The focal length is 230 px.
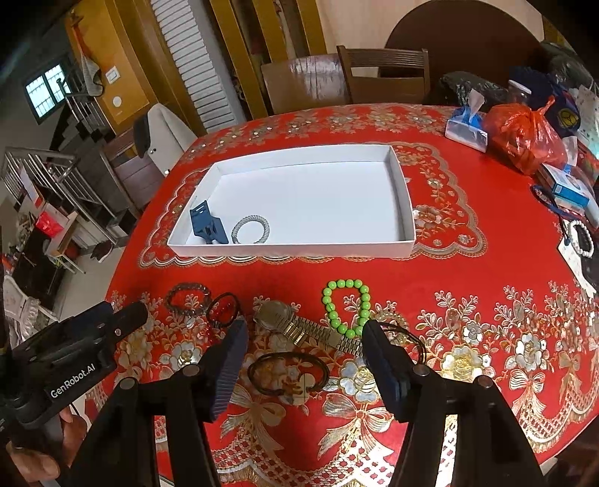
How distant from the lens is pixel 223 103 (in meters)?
0.896

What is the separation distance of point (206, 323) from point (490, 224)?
41.1 cm

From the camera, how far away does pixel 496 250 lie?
0.227 meters

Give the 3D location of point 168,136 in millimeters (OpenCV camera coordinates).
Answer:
(-540, -522, 713)

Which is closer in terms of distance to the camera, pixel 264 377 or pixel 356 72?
pixel 264 377

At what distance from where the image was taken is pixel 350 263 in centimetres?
26.3

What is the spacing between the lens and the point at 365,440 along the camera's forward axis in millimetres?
160

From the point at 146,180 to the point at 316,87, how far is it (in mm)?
869

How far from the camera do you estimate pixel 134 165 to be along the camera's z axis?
0.770 meters

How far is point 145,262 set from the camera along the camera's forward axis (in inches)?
13.51

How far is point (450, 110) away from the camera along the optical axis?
1.521 ft

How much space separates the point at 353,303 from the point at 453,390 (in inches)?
6.82

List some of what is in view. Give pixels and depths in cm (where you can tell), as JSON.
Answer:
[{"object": "white bead bracelet", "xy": [580, 239]}, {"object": "dark blue hair clip", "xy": [206, 224], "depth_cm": 27.9}, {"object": "white tray", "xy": [406, 209], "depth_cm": 26.4}, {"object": "green bead bracelet", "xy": [346, 305]}, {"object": "dark bangle", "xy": [286, 373]}, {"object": "brown bead bracelet", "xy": [187, 295]}]

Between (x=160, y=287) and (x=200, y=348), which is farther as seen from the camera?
(x=160, y=287)

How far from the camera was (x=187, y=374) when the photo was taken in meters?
0.073

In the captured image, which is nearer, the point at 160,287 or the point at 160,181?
the point at 160,287

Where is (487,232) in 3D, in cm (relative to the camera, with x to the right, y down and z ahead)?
(25.9, -4.7, 24.4)

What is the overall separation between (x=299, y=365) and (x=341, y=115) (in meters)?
0.563
